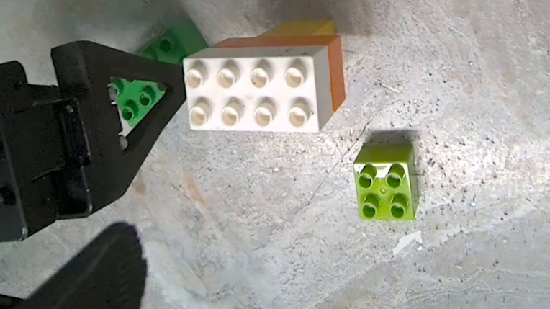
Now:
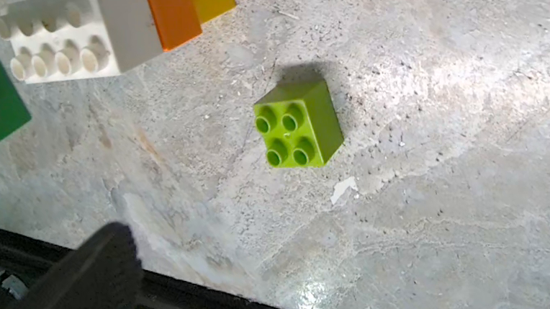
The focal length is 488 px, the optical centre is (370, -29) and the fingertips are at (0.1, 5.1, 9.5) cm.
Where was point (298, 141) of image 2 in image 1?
[393, 197]
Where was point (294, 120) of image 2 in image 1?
[398, 179]
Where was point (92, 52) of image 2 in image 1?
[302, 111]
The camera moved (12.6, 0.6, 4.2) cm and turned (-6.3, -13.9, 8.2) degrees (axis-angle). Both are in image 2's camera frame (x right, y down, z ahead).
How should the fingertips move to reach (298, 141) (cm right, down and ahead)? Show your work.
Same point in image 1: (393, 197)
Lens distortion: small
Without the rotation = (393, 197) rotated by (6.3, 13.9, -8.2) degrees = (541, 130)
Parallax in x = 541 − 298 = 243 px
Pixels from centre = 541 − 370 = 171 px
Depth = (focal length × move right − pixels from centre × move ahead) ÷ parallax = (488 × 12.6 − 171 × 4.2) ÷ 243 = (6148.8 − 718.2) ÷ 243 = 5430.6 ÷ 243 = 22.3 cm
Right of the camera ≈ -3.3 cm
Down from the camera ≈ 7.3 cm
From the fingertips = (right, down, depth) − fingertips = (-3.3, 7.3, 22.3) − (0.1, 5.1, 9.5) = (-3.4, 2.2, 12.8) cm
Would closing now pinch that exact spot? no
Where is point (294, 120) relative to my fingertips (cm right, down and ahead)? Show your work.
Same point in image 1: (398, 179)
Lens distortion: small
Without the rotation = (398, 179) rotated by (6.3, 13.9, -8.2) degrees = (544, 112)
Parallax in x = 544 − 294 = 250 px
Pixels from centre = 544 − 370 = 174 px
Depth = (focal length × move right − pixels from centre × move ahead) ÷ parallax = (488 × 12.6 − 174 × 4.2) ÷ 250 = (6148.8 − 730.8) ÷ 250 = 5418 ÷ 250 = 21.7 cm
Right of the camera ≈ -3.4 cm
Down from the camera ≈ 6.2 cm
From the fingertips = (right, down, depth) − fingertips = (-3.4, 6.2, 21.7) − (0.1, 5.1, 9.5) = (-3.5, 1.1, 12.2) cm
Would closing now pinch that exact spot? no
